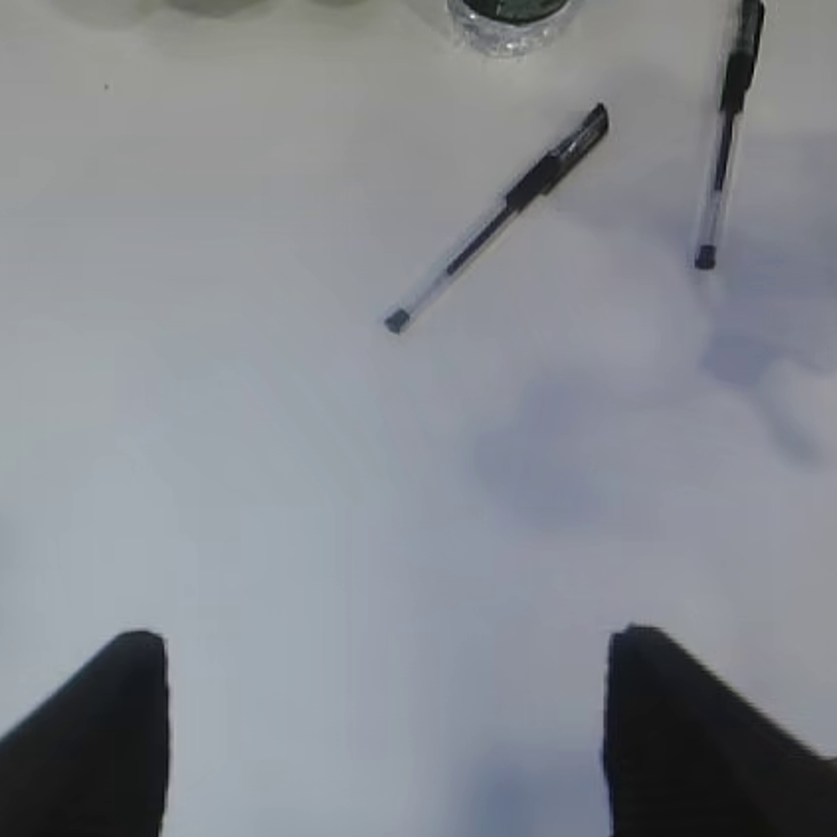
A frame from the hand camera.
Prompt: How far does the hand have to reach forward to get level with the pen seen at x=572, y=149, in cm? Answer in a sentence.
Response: Moving straight along its axis, the tool tip reaches the level of the pen seen at x=572, y=149 after 37.1 cm.

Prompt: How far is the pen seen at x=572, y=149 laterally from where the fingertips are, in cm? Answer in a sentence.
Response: The lateral offset of the pen seen at x=572, y=149 from the gripper fingertips is 9.0 cm to the right.

